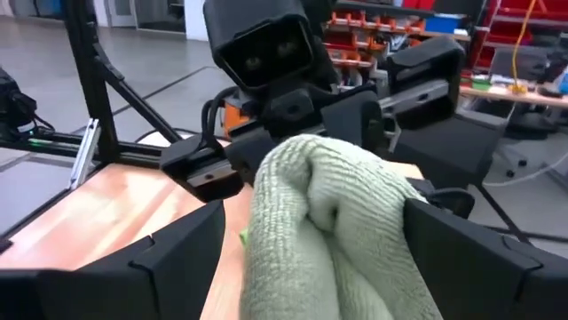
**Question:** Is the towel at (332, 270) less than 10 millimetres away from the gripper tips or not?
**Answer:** No

